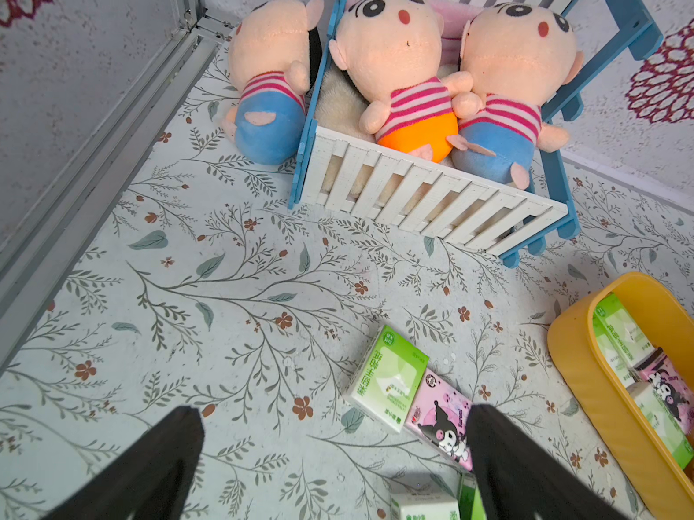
**A person stands in front of the camera, facing it. Which of their hands, right or left, is farther from the yellow storage box at [672, 496]?
[a] right [b] left**
[a] right

**After mirroring the image left-to-right, on which side of the gripper, right or left, would the green packet at [387, 379] sit?
[a] right [b] left**
[b] left

